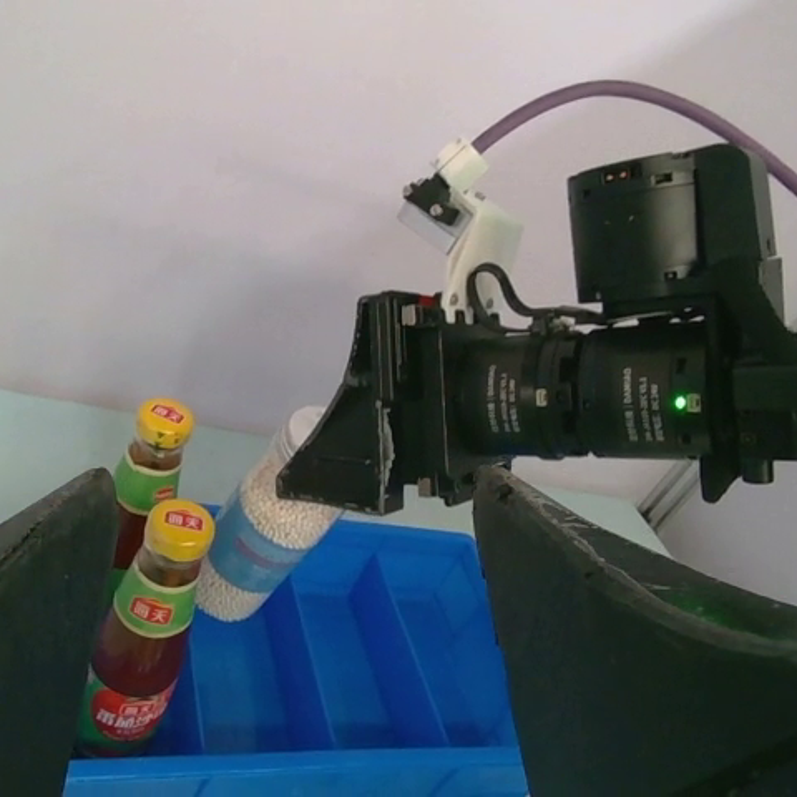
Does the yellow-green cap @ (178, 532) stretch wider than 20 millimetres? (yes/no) yes
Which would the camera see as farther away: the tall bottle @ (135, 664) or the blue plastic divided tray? The blue plastic divided tray is the more distant one.
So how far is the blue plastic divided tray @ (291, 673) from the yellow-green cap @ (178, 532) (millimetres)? Close to 210 millimetres.
